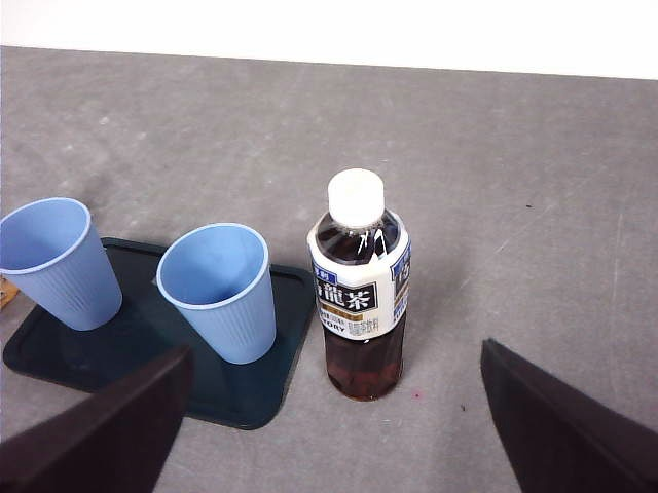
What's the forward offset of the tray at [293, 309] from the fingertips along the tool axis (inches)?
Answer:
11.0in
What's the forward offset of the cups from the fingertips along the tool axis (inches)?
Answer:
8.8in
What's the forward offset of the oolong bottle from the fingertips along the tool axis (inches)?
Answer:
5.5in
For the next grasp on the cups, shift left or shift right?
Answer:
left
Horizontal alignment with the oolong bottle requires moving which way, left or right?
Answer:
right
L/R offset to the tray from the tips (inches)?
Answer:
1.6in to the left
